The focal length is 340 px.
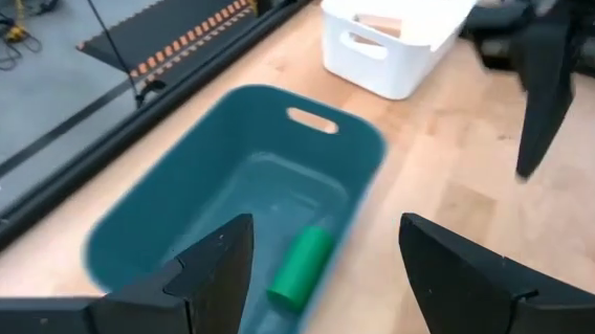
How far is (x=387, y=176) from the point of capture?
13.40 inches

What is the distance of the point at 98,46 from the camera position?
188.0cm

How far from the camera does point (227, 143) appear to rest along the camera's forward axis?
0.31 m

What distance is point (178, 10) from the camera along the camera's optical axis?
2097 mm

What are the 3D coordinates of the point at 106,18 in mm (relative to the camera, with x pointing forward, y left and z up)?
(2045, 1157, 900)

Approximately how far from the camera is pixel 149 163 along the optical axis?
0.34 meters

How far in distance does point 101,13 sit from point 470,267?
8.376ft

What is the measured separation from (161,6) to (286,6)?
77.63 inches

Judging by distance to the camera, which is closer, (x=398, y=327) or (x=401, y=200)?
(x=398, y=327)

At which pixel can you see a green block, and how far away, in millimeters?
(302,265), 247 millimeters

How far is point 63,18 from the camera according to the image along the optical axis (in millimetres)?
2076

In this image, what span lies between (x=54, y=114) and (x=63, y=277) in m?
1.64

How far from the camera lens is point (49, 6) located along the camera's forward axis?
2115mm

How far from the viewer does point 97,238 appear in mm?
200

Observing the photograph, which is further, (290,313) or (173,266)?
(290,313)

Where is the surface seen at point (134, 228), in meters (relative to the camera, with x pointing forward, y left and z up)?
(0.230, 0.112, -0.042)

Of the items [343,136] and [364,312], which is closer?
[364,312]

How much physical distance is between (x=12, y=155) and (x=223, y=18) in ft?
4.30
